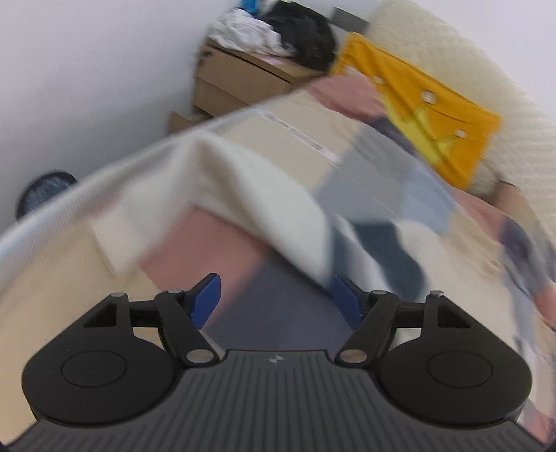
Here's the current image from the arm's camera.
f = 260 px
Of the two, the cardboard box near [236, 76] and pixel [379, 342], which is closest to the camera?
=> Weighing the cardboard box near [236, 76] against pixel [379, 342] for camera distance, the nearer is pixel [379, 342].
Of the two, pixel [344, 161] and pixel [70, 293], which is closest to the camera?
=> Weighing pixel [344, 161] against pixel [70, 293] for camera distance, the nearer is pixel [70, 293].
Of the two, pixel [399, 80] and pixel [97, 81], which is closest to the camera?
=> Weighing pixel [399, 80] against pixel [97, 81] for camera distance, the nearer is pixel [97, 81].
Of the two, pixel [69, 143] and pixel [222, 212], which is closest to the camera?
=> Weighing pixel [69, 143] against pixel [222, 212] for camera distance, the nearer is pixel [222, 212].
